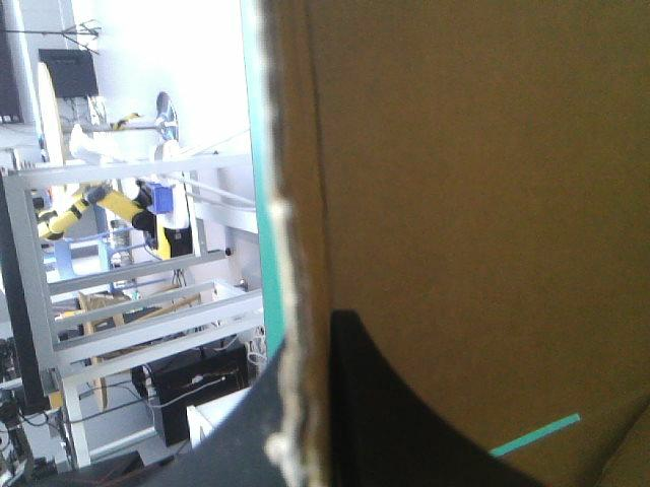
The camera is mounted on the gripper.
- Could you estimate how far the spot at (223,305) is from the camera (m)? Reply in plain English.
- It's 2.16 m away.
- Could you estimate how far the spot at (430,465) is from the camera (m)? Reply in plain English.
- It's 0.06 m away.
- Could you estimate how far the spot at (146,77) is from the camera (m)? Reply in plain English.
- It's 3.69 m away.
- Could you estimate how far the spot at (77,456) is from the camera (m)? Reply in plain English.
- It's 1.95 m away.
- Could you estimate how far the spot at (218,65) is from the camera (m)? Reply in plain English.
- It's 2.71 m away.
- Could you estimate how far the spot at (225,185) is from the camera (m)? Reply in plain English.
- It's 2.83 m away.
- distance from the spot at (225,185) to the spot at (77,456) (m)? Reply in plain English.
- Looks like 1.47 m.
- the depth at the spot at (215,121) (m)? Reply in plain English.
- Approximately 2.85 m.
